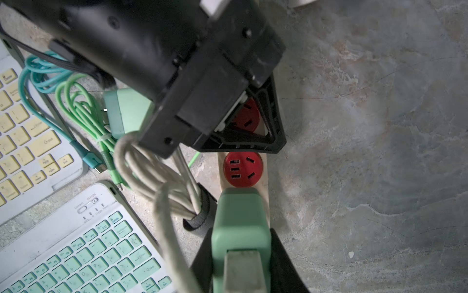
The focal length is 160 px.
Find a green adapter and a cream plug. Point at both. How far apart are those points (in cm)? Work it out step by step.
Green adapter: at (240, 218), depth ≈ 7.6 cm
Cream plug: at (243, 268), depth ≈ 6.1 cm
Difference in the image plane ≈ 1.1 cm
Depth difference = 7.6 − 6.1 = 1.5 cm
Distance = √(difference in the image plane² + depth difference²) = √(1.1² + 1.5²) = 1.9 cm
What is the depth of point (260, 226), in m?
0.071
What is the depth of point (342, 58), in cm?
17.8
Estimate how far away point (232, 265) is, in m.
0.062
